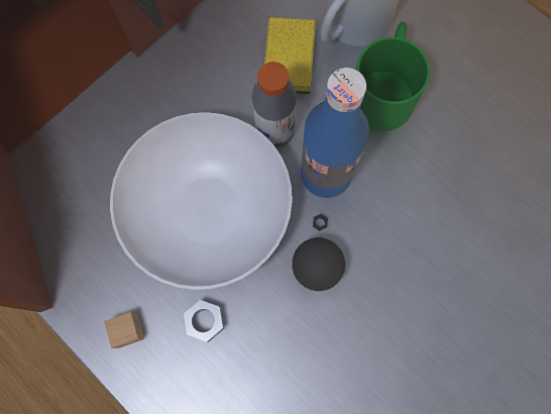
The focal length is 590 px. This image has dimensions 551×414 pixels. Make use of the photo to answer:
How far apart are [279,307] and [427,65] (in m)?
0.304

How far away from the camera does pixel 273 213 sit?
644 mm

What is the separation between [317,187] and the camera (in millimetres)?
641

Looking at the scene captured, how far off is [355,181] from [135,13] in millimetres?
309

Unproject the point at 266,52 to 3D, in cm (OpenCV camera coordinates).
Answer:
(-1.0, -18.2, 69.1)

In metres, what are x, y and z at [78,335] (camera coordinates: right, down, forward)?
(-0.215, 0.140, 0.641)

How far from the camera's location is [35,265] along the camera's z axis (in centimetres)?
64.2

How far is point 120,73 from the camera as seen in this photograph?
2.344 feet

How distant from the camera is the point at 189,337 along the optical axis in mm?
639

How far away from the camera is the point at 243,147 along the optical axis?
2.164 feet

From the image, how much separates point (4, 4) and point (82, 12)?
10.0 centimetres

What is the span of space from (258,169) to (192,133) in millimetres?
84

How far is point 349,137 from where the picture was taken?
0.516 meters

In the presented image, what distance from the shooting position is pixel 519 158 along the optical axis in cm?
68.1

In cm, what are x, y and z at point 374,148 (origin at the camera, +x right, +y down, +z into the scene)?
(11.6, -6.8, 68.6)

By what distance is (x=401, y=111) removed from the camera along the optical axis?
637mm
